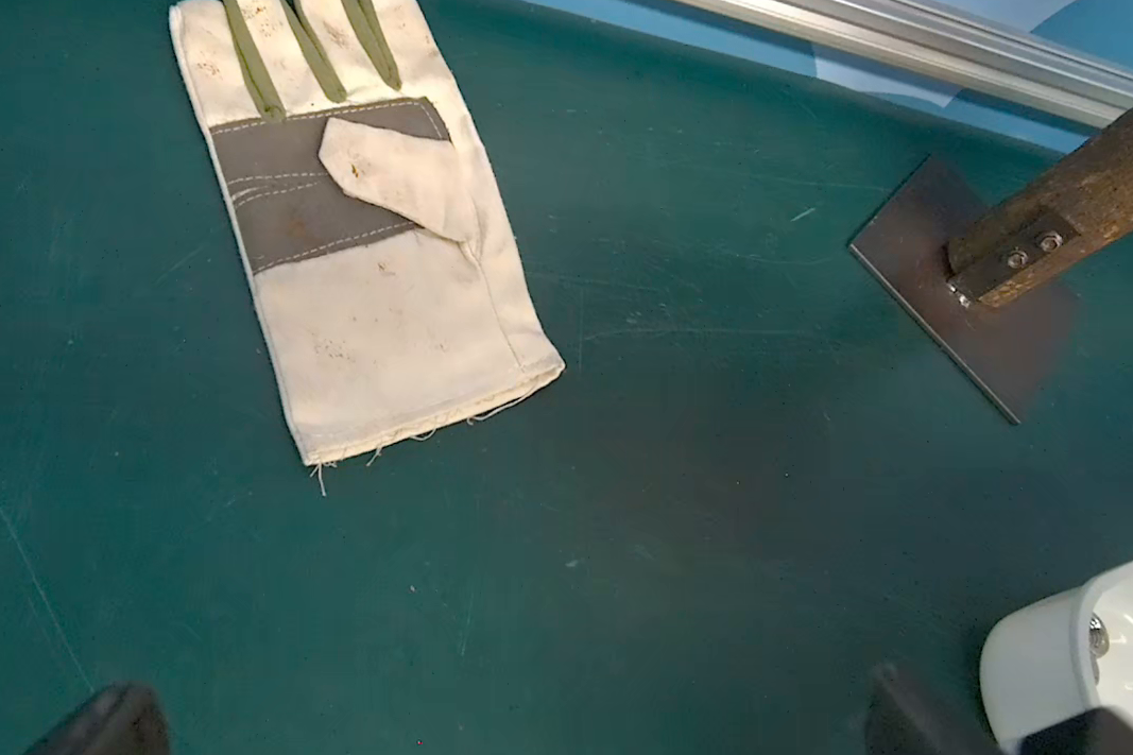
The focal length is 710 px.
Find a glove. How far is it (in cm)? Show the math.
Position in the image: (358, 182)
Opposite edges: (236, 233), (484, 150)
Span in the image = √((484 − 236)² + (233 − 150)²) = 262 px
Physical span ≈ 12.7 cm
Depth = focal length × physical span / span in the image = 710 × 12.7 / 262 = 34.4 cm
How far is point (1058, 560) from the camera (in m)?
0.385
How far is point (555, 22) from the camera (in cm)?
44.1
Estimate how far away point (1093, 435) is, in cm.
43.4
